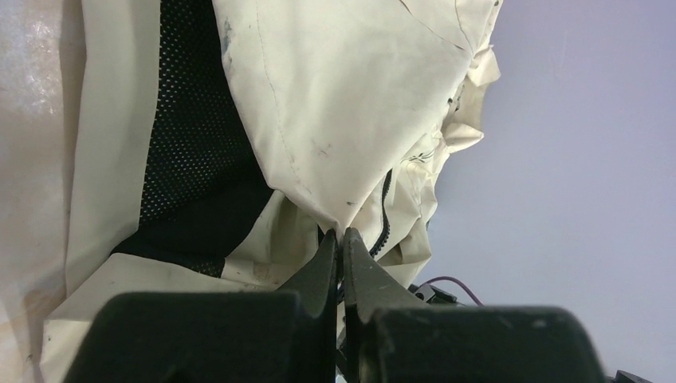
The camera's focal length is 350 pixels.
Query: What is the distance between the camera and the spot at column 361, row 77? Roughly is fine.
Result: 10 inches.
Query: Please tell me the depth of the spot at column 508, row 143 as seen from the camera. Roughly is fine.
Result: 29 inches.
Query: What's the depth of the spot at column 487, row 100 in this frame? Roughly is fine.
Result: 28 inches.
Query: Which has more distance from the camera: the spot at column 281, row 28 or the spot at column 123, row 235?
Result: The spot at column 281, row 28.
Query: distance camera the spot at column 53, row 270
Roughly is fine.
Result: 5 inches.
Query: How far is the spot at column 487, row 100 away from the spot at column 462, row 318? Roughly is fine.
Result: 30 inches.
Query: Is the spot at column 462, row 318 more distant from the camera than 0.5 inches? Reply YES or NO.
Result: YES.
